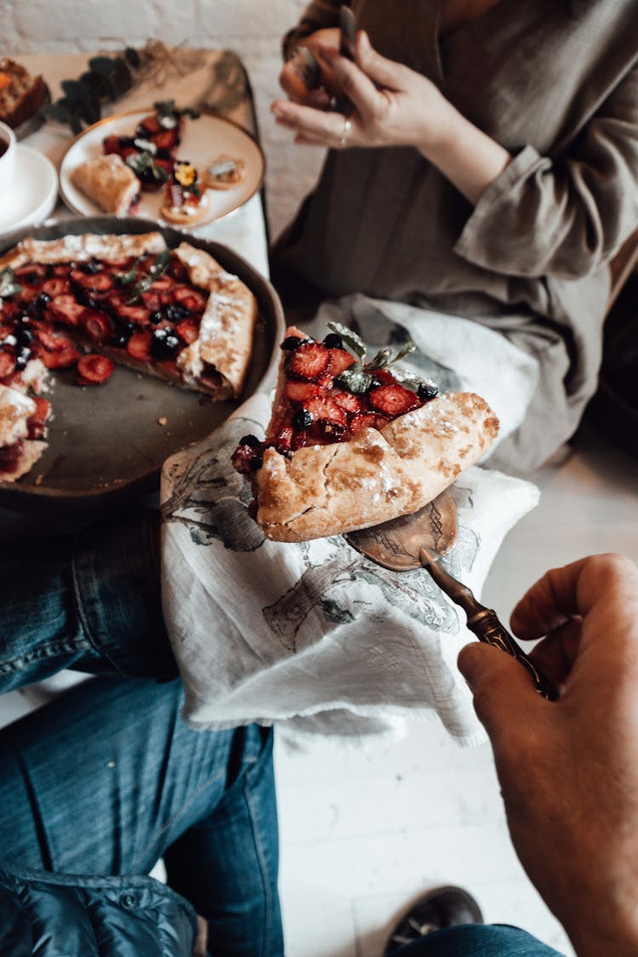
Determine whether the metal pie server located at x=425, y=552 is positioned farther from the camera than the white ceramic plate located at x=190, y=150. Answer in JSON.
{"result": false}
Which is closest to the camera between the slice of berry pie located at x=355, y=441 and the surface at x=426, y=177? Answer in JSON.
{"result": "slice of berry pie located at x=355, y=441"}
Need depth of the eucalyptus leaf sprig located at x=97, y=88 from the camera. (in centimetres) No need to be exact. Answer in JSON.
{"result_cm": 84}
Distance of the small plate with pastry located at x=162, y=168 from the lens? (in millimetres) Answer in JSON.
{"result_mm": 774}
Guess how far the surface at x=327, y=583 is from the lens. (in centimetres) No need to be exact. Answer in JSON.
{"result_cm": 52}
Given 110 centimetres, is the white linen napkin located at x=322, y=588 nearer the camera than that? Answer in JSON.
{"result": true}
